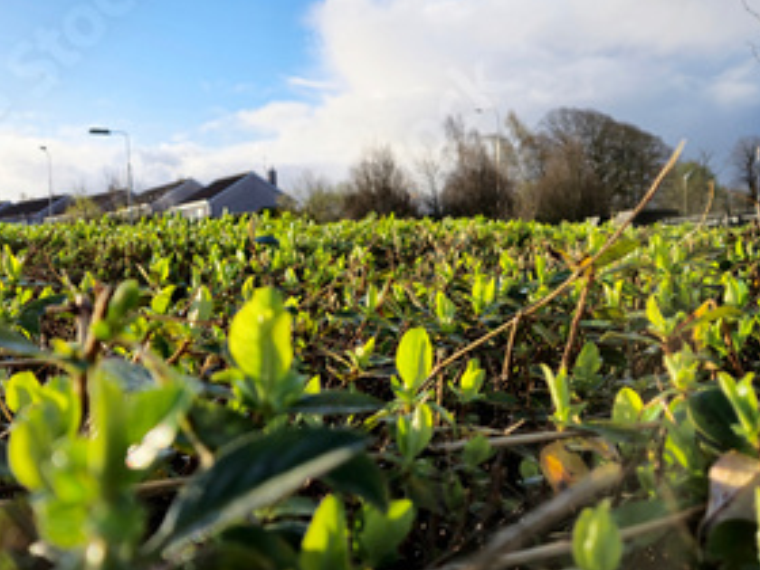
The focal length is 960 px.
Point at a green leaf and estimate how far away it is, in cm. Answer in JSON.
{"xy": [253, 481], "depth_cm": 20.3}
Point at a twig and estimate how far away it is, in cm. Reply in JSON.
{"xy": [538, 552], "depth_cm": 21.4}
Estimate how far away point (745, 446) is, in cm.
23.0
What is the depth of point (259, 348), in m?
0.224
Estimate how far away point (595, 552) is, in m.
0.211
